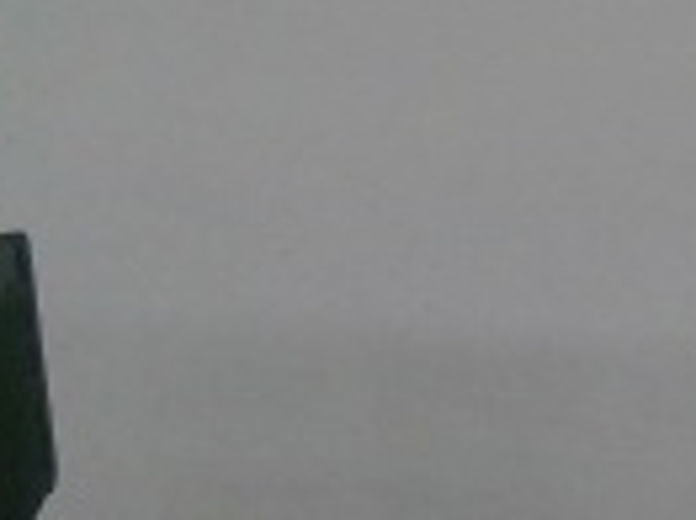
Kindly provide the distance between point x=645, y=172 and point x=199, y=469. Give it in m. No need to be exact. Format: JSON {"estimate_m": 0.10}
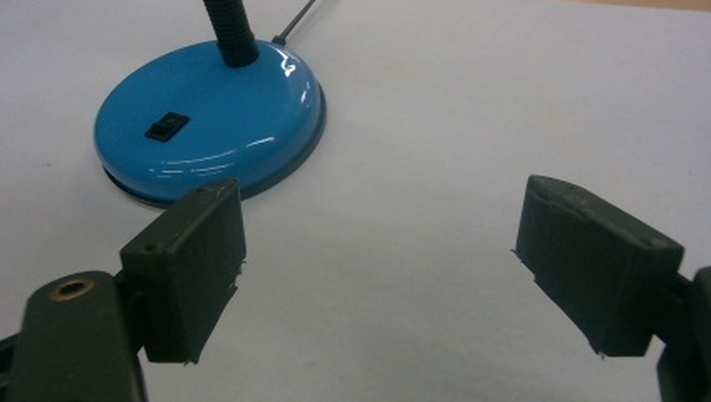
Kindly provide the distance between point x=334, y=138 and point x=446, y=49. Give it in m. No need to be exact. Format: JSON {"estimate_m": 0.13}
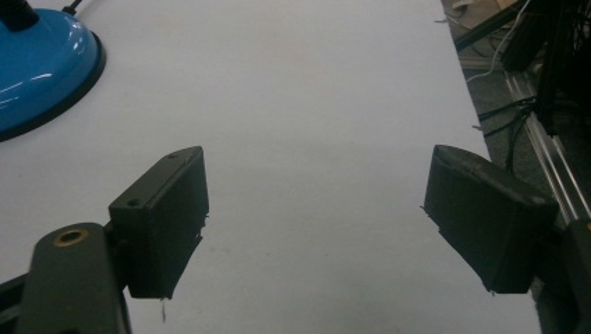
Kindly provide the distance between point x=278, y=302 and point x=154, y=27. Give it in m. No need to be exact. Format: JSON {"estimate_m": 0.27}
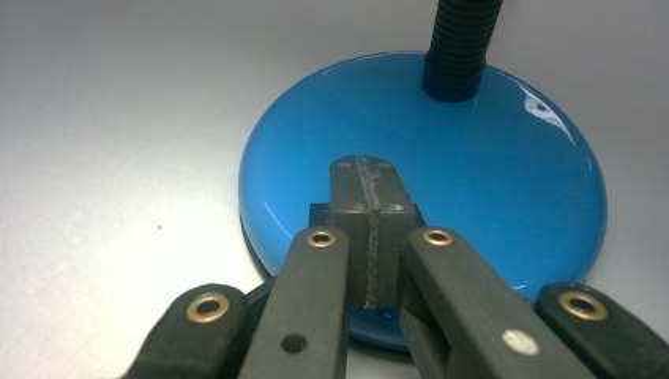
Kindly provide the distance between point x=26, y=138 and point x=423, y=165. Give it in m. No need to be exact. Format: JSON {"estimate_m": 0.20}
